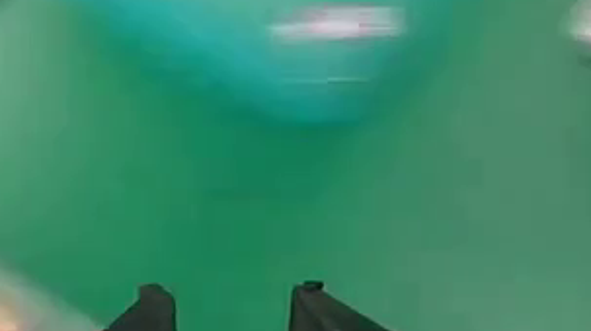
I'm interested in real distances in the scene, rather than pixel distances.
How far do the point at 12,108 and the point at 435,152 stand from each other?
182mm

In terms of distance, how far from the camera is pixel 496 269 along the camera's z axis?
0.241 metres

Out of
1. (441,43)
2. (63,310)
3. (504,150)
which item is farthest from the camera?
(441,43)

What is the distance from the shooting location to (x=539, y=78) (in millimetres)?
277

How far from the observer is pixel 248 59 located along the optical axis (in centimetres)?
27.9

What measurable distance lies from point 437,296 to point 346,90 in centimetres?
9.2

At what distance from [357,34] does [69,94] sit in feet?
0.424

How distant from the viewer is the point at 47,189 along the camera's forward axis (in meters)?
0.252

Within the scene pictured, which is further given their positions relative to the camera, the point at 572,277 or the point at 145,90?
the point at 145,90

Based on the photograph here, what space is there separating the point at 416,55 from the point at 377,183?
0.063 meters

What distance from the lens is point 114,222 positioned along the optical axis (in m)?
0.246

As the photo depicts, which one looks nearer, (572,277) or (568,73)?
(572,277)

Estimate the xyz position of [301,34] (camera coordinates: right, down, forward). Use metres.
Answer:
(0.001, -0.057, 0.285)

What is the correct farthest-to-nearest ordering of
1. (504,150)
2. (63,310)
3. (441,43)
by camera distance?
(441,43), (504,150), (63,310)

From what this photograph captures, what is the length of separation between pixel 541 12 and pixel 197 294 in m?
0.187

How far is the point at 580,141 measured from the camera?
0.265 meters

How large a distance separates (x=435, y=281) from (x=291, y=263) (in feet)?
0.170

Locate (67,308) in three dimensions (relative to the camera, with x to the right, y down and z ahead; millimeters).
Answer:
(-87, 55, 230)

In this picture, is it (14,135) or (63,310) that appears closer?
(63,310)

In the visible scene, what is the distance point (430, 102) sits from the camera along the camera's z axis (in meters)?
0.272

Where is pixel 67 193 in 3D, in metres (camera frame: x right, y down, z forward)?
(-0.095, 0.012, 0.251)

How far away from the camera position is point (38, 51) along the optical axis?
0.929 ft

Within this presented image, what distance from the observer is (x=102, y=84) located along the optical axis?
276 mm
